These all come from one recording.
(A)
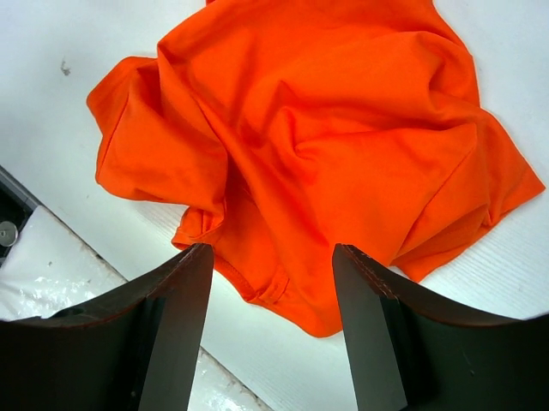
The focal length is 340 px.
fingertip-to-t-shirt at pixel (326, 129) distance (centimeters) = 17.9
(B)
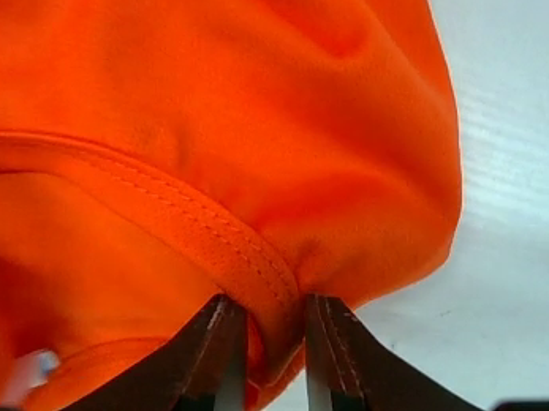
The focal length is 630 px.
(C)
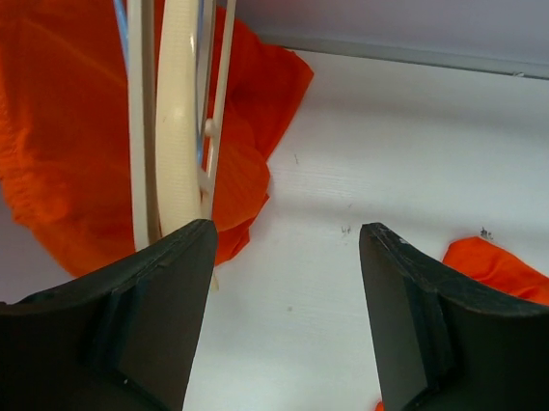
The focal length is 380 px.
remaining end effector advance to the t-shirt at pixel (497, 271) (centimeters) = 14.6
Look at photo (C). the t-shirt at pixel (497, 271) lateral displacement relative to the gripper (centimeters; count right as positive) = 26.6
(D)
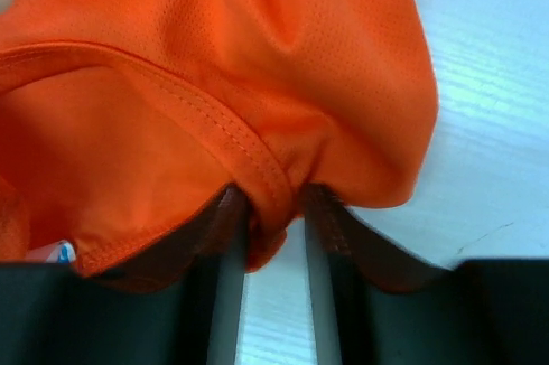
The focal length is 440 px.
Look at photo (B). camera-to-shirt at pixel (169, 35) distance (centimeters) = 15.9
